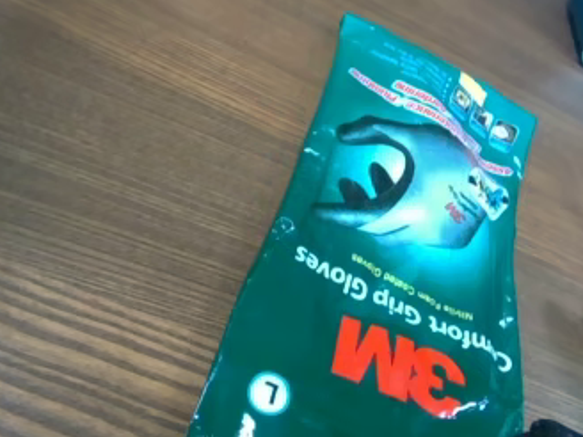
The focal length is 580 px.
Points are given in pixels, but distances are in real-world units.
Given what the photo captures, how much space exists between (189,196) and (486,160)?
0.593 ft

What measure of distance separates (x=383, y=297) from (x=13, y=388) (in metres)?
0.15

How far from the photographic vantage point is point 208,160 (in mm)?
275

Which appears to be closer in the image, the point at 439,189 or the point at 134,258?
the point at 134,258

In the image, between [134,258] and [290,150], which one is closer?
[134,258]

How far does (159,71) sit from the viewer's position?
0.29 metres

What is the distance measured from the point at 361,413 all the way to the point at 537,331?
13.9 cm

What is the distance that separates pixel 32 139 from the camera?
0.784 ft

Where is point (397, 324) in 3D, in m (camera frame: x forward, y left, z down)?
(0.252, -0.045, 0.046)

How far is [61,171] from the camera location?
0.777 ft

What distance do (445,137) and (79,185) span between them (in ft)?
0.67

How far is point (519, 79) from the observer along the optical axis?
1.475ft

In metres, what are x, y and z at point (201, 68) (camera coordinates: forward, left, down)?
(0.305, 0.048, -0.079)

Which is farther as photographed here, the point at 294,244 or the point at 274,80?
the point at 274,80

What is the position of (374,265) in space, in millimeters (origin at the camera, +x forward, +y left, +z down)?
(265, -37, 22)

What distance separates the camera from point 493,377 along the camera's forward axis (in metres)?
0.26

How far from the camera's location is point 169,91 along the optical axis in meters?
0.29

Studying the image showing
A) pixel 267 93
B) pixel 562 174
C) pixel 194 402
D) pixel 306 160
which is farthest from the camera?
pixel 562 174

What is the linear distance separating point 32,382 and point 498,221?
24.6 centimetres

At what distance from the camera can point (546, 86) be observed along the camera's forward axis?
1.518 feet

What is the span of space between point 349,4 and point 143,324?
27.6 centimetres

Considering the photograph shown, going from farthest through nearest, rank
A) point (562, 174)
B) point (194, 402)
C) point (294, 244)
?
point (562, 174) → point (294, 244) → point (194, 402)

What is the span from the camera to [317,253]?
10.09 inches
